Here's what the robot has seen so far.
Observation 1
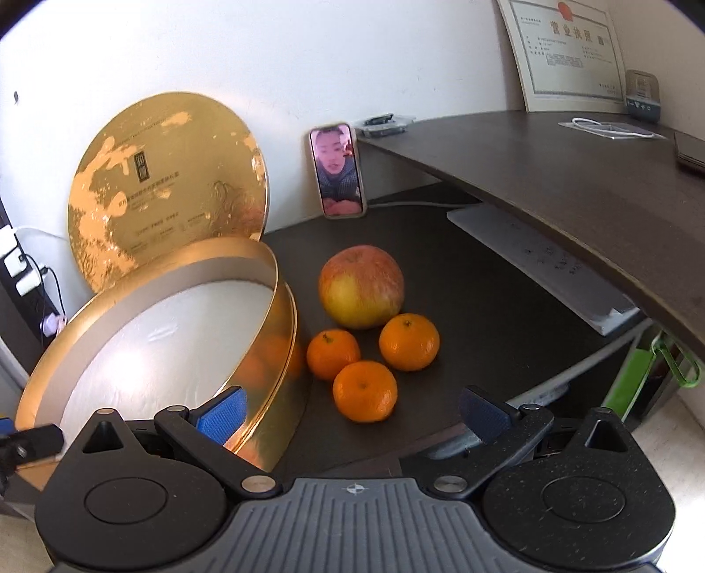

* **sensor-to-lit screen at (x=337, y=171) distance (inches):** 19.7
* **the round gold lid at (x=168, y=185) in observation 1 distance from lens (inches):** 15.6
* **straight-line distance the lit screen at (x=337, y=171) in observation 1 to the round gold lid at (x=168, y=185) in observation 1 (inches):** 10.6
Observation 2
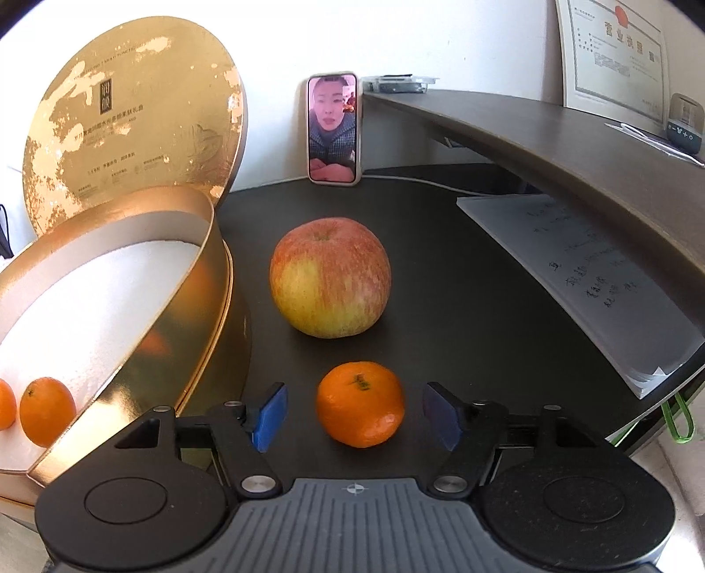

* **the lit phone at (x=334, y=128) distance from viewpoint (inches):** 15.2
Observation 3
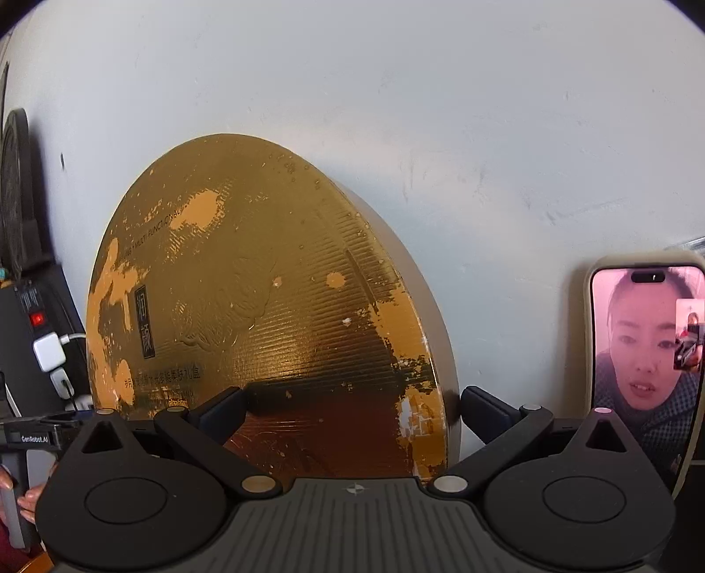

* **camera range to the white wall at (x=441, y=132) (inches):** 6.6
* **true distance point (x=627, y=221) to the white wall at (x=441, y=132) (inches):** 5.0
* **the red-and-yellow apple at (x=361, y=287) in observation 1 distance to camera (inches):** 10.9
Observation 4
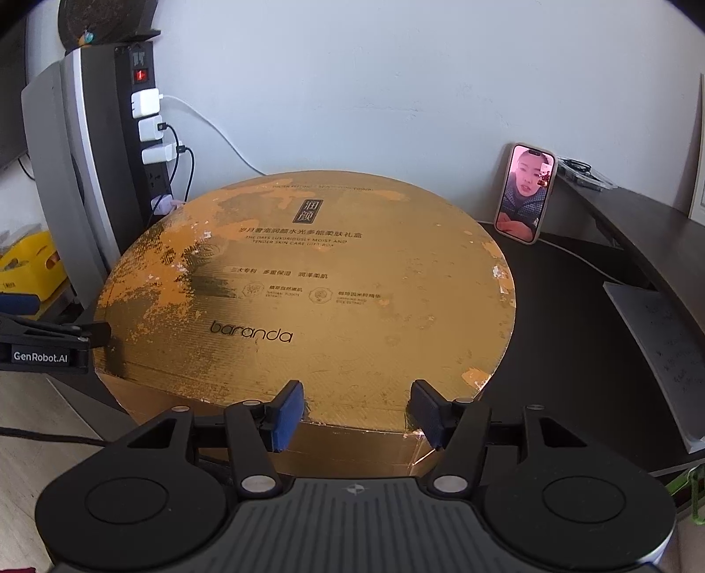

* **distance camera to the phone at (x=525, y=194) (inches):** 18.0
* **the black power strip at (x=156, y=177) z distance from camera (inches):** 19.4
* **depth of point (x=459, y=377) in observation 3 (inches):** 8.7
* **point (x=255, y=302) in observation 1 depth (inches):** 14.2
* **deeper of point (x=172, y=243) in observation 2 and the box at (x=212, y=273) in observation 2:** point (x=172, y=243) in observation 2
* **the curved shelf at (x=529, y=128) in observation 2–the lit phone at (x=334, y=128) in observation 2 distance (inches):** 11.5
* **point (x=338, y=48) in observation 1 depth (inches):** 16.4
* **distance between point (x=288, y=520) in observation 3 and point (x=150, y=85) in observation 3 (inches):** 14.4
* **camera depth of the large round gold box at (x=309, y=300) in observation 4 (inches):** 8.5
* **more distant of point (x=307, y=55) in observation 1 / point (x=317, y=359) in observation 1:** point (x=307, y=55) in observation 1
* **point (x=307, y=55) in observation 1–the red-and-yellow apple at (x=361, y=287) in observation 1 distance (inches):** 16.8
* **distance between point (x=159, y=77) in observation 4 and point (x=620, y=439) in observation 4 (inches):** 34.5
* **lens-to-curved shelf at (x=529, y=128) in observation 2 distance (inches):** 6.3
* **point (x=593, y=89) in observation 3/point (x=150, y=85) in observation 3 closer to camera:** point (x=593, y=89) in observation 3
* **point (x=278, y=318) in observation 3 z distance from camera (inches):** 4.8
